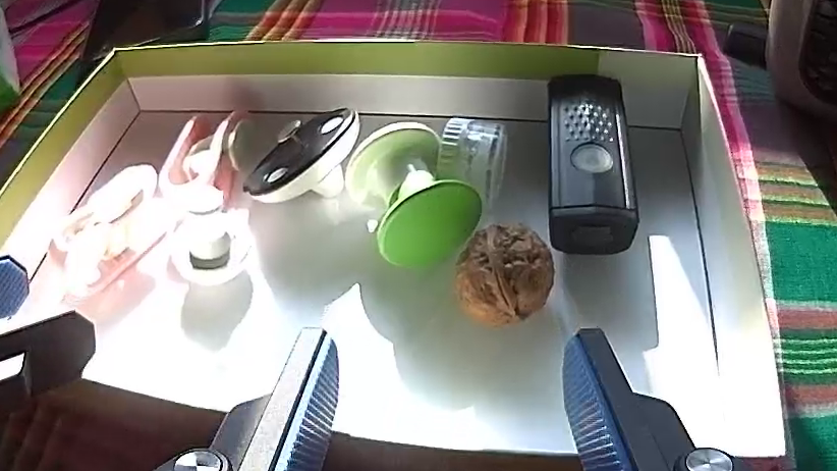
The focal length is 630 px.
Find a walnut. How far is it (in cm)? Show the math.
Position in the image: (503, 269)
Edges: (505, 224), (505, 325)
Size in the image = 325 - 224 = 101 px
Real size ~ 2.8 cm
Depth = focal length * real size / size in the image = 630 * 2.8 / 101 = 17.5 cm
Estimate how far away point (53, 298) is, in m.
0.191
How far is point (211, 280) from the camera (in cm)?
18.8
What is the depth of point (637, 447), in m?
0.081
